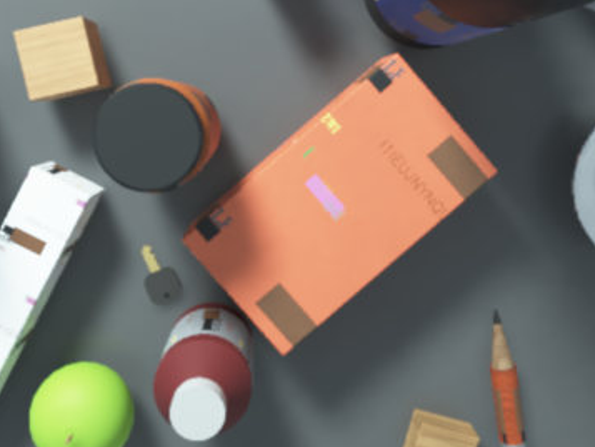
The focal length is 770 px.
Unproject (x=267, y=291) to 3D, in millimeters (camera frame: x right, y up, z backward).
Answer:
(-19, -41, -481)

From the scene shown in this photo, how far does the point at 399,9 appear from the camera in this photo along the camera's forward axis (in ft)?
1.415

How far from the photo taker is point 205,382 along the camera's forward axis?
437 mm

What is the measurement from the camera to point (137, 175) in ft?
1.304

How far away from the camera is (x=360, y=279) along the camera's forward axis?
48.3cm

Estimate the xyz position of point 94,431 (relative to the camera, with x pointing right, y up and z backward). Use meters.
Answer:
(-0.127, -0.128, -0.494)

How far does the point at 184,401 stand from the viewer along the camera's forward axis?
43.1 centimetres

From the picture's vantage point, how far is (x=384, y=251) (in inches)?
18.92

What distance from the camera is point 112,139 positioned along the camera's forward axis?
1.292 feet

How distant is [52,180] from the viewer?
48.2 cm

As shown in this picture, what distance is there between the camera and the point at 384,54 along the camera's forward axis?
20.64 inches
